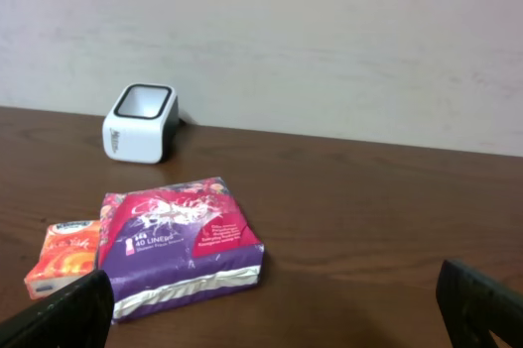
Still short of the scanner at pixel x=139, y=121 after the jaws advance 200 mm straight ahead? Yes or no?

Yes

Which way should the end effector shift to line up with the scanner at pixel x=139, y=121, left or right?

Left

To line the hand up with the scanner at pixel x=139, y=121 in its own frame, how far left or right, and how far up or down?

186 mm to the left, 46 mm down

